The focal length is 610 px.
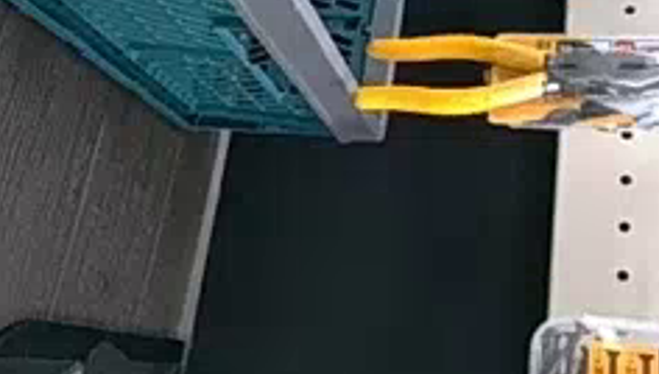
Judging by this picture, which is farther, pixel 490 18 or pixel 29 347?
pixel 490 18

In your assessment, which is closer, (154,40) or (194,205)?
(154,40)

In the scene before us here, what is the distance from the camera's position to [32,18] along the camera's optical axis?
307 mm

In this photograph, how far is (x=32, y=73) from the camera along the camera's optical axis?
0.317 metres

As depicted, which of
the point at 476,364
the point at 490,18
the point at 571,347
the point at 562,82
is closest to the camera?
the point at 571,347

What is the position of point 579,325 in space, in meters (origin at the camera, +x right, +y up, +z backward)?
(0.110, -0.061, -0.263)

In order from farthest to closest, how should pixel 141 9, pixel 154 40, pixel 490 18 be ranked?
pixel 490 18 > pixel 154 40 > pixel 141 9

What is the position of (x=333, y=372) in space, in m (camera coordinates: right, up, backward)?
(0.003, -0.129, -0.429)

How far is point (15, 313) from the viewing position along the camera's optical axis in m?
0.323

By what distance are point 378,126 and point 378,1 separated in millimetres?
105

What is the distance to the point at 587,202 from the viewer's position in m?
0.357

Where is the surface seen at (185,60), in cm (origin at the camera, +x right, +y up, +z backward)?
(-8.5, 7.6, -36.2)

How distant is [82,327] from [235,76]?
0.174 m

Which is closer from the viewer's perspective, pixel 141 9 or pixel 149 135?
pixel 141 9

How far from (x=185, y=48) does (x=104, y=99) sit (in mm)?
65

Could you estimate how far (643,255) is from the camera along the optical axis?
34.0 cm

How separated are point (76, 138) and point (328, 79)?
0.150 metres

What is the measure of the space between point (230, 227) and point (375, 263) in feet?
0.404

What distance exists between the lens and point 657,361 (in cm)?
25.0

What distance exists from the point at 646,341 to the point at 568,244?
4.20 inches

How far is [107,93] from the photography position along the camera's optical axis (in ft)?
1.217

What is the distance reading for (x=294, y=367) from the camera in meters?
0.441

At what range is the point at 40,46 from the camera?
0.320 m
